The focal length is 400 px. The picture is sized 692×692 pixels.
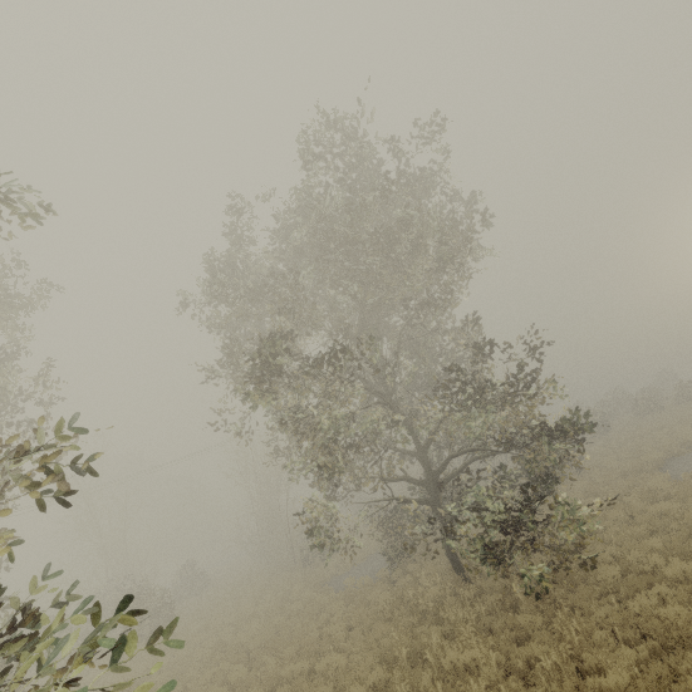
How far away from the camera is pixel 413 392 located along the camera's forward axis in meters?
18.4

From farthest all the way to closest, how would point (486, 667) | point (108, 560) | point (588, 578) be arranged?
point (108, 560) > point (588, 578) > point (486, 667)

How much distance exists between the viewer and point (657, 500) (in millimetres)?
13821

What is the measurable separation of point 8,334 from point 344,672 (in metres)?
15.0

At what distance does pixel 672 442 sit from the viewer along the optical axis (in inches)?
771

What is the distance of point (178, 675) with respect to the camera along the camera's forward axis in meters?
15.1

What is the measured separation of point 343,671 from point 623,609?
7126mm

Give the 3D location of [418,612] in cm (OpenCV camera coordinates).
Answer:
(217, 785, 1134)

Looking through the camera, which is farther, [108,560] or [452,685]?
[108,560]

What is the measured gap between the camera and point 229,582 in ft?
99.5

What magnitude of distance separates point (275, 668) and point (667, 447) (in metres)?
20.8

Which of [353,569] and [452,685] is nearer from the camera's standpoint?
[452,685]

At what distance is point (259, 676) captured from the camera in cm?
1207

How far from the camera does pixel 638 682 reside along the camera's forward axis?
5.83 meters

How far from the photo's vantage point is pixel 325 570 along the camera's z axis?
73.1ft

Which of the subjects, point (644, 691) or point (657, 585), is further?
point (657, 585)

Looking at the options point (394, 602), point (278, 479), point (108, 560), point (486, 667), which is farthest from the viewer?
point (108, 560)

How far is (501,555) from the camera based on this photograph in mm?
10037

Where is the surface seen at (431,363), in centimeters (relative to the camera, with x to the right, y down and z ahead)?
(364, 77, 1676)

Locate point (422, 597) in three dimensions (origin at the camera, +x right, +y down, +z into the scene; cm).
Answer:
(248, 805, 1235)
